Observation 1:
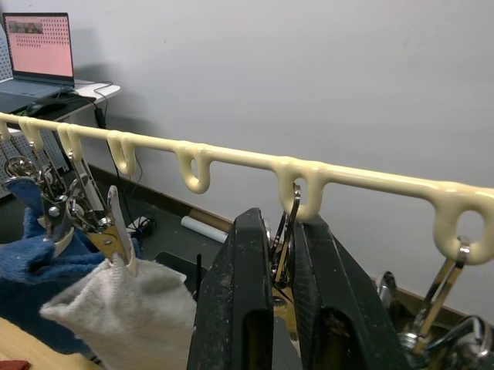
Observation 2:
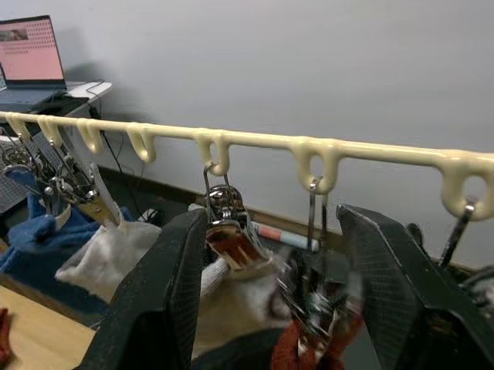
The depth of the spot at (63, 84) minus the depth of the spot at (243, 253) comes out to 93.4 cm.
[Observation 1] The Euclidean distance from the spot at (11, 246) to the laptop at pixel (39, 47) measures 119.7 cm.
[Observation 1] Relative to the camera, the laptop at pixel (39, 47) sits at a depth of 106.2 cm.
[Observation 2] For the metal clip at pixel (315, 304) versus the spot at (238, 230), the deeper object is the spot at (238, 230).
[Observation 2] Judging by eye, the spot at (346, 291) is 8.1 cm from the camera.
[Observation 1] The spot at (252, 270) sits 6.7 cm from the camera.
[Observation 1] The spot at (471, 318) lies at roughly 14.1 cm from the camera.
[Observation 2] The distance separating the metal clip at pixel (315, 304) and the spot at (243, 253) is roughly 5.8 cm.
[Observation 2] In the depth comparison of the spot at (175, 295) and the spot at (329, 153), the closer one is the spot at (175, 295).
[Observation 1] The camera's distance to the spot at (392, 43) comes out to 64.4 cm.
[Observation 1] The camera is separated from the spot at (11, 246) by 16.8 cm.
